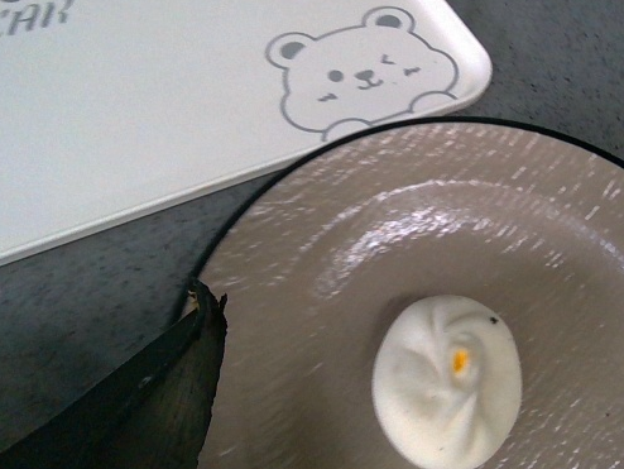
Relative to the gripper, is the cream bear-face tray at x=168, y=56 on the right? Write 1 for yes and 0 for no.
0
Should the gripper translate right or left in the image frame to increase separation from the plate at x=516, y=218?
left
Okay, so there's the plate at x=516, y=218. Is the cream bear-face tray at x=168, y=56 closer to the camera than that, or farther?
farther
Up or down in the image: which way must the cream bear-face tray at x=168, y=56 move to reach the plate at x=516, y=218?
down
